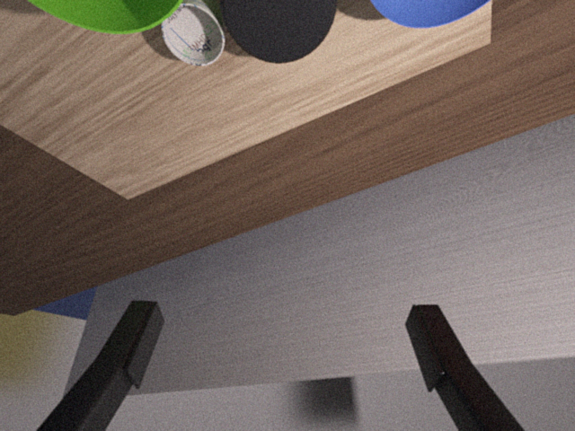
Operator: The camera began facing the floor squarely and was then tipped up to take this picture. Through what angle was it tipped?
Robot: Approximately 57°
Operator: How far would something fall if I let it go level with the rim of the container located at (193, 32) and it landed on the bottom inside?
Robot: Approximately 2 cm
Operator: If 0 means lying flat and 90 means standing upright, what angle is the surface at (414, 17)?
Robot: Approximately 60°
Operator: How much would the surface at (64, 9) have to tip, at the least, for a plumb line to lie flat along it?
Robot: Approximately 1°
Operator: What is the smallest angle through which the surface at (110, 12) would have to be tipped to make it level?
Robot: Approximately 89°
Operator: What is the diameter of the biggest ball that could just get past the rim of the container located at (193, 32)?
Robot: Approximately 5 cm
